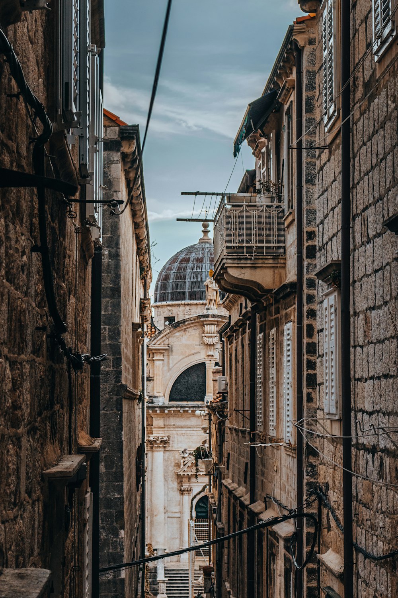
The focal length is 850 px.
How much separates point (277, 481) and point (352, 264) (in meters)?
6.06

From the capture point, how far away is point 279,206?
13328 millimetres

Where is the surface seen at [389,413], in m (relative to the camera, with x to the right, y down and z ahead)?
(1.54, 0.93, 6.89)

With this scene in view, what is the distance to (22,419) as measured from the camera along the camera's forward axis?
4.95 meters

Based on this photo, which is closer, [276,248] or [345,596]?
[345,596]

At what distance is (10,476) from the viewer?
179 inches

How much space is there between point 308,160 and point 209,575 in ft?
64.1

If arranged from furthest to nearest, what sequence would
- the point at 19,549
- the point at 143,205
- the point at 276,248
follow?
the point at 143,205 → the point at 276,248 → the point at 19,549

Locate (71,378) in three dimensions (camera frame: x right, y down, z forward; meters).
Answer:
(-1.15, 0.72, 7.68)

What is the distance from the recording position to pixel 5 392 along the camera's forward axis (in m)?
4.43

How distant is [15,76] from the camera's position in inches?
166

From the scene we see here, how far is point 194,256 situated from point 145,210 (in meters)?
41.4

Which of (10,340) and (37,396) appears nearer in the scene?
(10,340)

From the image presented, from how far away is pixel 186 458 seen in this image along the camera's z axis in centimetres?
4659

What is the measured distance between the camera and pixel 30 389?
207 inches

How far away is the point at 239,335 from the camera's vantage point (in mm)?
20547

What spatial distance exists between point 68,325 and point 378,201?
2934 millimetres

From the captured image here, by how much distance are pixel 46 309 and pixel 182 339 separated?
149ft

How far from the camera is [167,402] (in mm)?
51094

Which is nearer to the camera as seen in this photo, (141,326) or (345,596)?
(345,596)

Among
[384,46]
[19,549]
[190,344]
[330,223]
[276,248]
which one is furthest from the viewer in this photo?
[190,344]

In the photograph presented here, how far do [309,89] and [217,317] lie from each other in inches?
1544

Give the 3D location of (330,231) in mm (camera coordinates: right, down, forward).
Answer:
(1473, -751, 9492)
